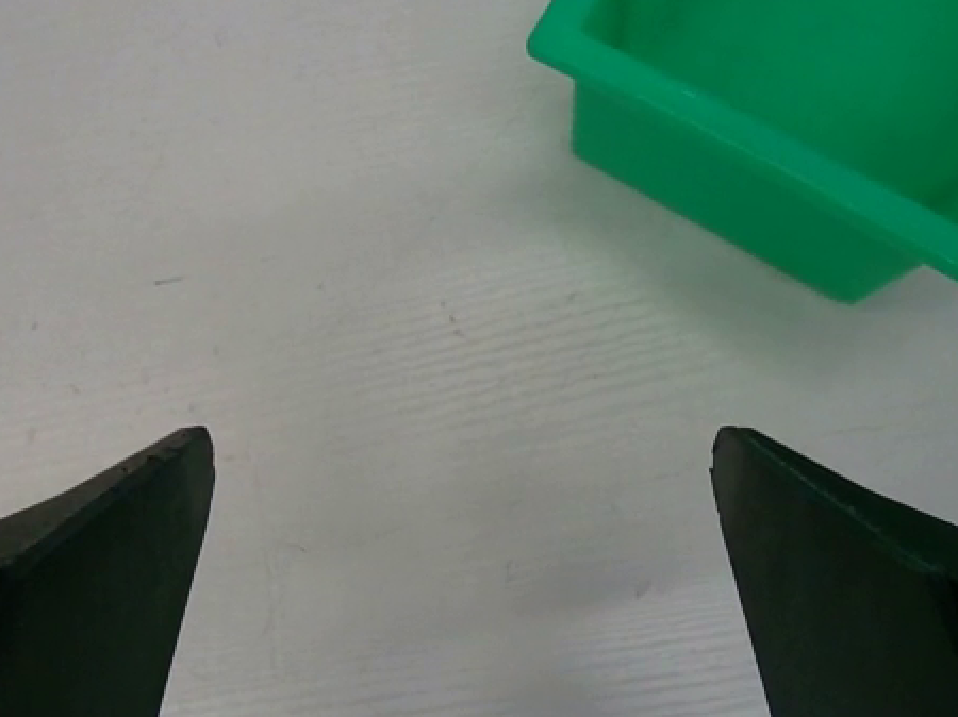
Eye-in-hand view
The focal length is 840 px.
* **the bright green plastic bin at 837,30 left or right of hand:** Right
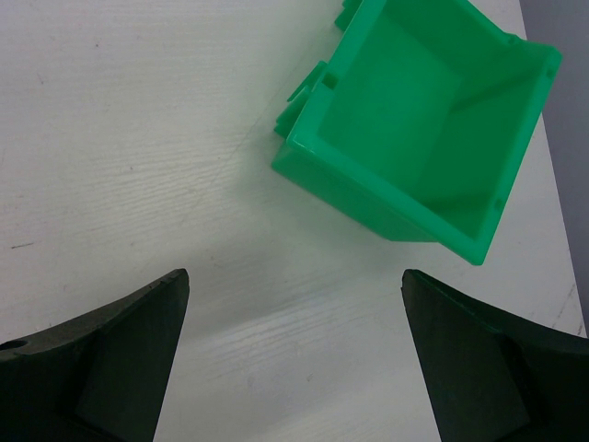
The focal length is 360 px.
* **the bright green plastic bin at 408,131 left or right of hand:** Right
